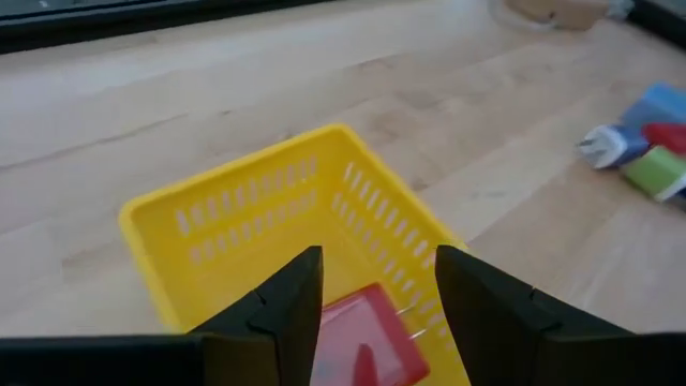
Q1. how much to nudge the hand left or right for the red block at (364, 342)
A1. left by 0.2cm

Q2. Is the red block at (364, 342) still farther away than 4cm along the line the tool tip is pointing?
a) Yes b) No
A2. b

Q3. Determine the vertical component, in the gripper camera image, of the red block at (364, 342)'s offset from the gripper's pointing line.
a) down by 5.1cm b) up by 5.1cm
A3. a

